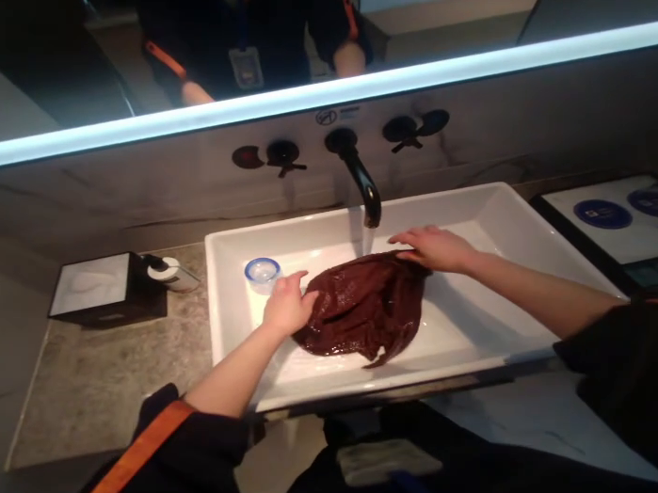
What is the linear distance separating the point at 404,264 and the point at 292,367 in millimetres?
301

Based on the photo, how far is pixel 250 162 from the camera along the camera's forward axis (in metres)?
0.516

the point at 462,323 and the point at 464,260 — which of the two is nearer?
the point at 464,260

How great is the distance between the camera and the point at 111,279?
0.539 metres

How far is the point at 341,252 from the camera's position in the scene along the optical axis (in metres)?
0.664

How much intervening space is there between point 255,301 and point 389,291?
0.279 metres

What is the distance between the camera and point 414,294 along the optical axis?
560 millimetres

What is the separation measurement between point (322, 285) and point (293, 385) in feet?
0.711

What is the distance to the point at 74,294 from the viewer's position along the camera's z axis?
0.518 m

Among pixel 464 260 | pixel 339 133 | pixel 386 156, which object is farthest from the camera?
pixel 386 156

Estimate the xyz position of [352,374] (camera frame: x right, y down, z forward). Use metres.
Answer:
(0.037, 0.280, 0.505)

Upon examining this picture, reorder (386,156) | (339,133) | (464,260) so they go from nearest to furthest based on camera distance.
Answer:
(464,260), (339,133), (386,156)

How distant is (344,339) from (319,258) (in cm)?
22.5

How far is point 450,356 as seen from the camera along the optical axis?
531 millimetres

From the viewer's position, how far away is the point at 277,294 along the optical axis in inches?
17.86

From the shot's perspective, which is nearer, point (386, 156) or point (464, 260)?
point (464, 260)

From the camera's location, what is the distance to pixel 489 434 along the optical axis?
43.33 inches

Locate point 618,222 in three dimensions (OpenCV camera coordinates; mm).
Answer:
(569, -64, 650)

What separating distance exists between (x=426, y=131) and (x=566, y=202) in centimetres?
39.5

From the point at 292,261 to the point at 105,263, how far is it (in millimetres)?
372

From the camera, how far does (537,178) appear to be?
2.674 feet

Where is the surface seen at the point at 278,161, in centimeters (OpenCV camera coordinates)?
(-8.8, -19.7, 51.5)
